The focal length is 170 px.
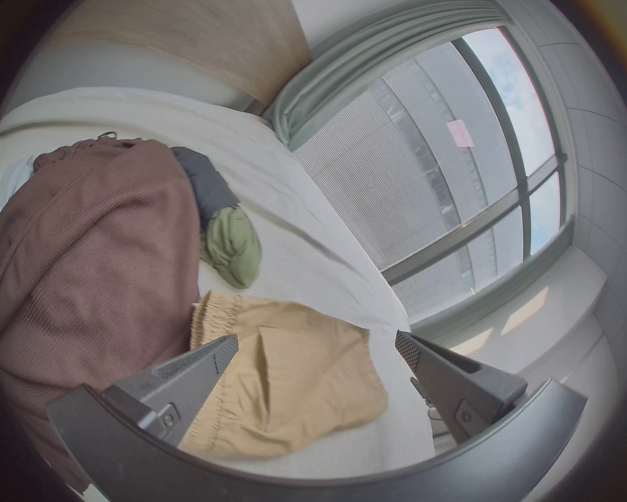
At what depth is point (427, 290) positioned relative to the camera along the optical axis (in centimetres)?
140.0

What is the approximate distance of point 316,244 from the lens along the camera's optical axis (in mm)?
543

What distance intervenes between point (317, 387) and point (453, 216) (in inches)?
60.38

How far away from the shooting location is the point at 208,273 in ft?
0.709

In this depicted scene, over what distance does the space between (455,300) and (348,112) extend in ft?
6.395

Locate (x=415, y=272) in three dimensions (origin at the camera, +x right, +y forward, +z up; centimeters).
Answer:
(87.7, 130.7, -18.3)

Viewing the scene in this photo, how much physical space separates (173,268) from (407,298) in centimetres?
174.9

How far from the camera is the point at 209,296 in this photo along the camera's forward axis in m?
0.136

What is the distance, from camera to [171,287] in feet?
0.455

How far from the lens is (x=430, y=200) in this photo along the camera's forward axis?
43.08 inches

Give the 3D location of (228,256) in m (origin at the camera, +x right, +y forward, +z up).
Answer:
(-0.122, 0.229, -0.007)

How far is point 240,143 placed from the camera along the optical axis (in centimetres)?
46.8

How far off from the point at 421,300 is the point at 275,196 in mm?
1671

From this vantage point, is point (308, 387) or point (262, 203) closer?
point (308, 387)

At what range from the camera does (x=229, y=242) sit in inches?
9.02

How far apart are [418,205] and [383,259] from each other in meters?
0.549

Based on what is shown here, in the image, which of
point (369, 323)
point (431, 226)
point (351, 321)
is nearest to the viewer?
point (351, 321)

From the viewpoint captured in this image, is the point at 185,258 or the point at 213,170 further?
the point at 213,170

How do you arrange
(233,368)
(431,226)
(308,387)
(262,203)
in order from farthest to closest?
1. (431,226)
2. (262,203)
3. (308,387)
4. (233,368)

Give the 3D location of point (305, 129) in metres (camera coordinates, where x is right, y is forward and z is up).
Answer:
(-0.050, 0.898, 0.739)

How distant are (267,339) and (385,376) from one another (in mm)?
515

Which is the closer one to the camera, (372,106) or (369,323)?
(369,323)

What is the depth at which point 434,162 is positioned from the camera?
95.5 cm
